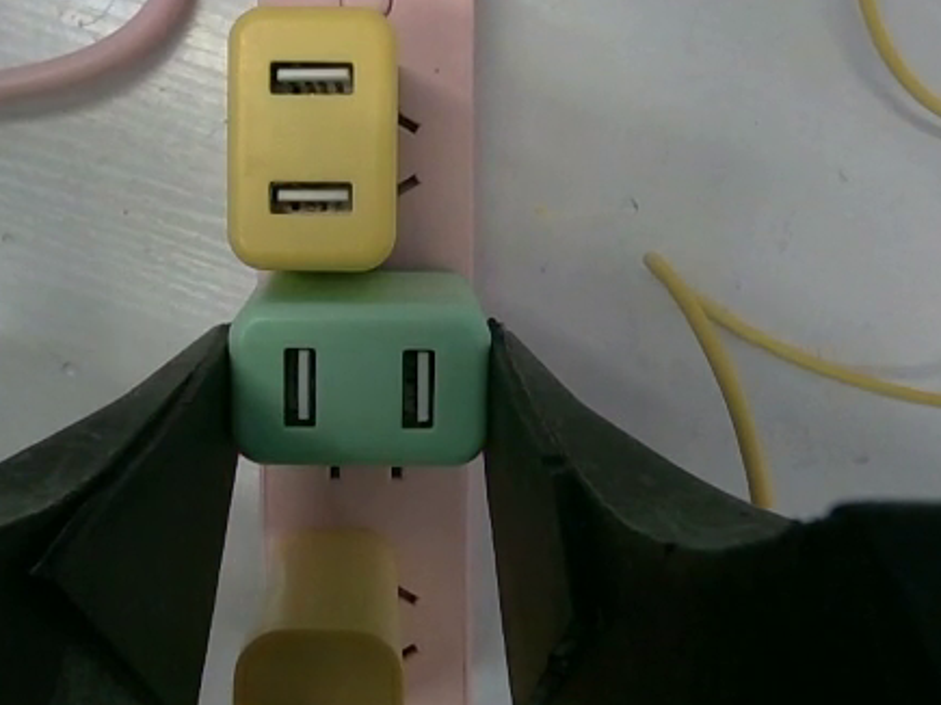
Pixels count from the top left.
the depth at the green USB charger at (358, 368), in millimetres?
Roughly 127 mm.
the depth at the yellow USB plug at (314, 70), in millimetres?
Roughly 122 mm.
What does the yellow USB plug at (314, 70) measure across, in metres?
0.024 m
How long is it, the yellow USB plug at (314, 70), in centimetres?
3.8 cm end to end.
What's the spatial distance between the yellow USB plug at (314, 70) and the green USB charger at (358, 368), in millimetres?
It's about 44 mm.
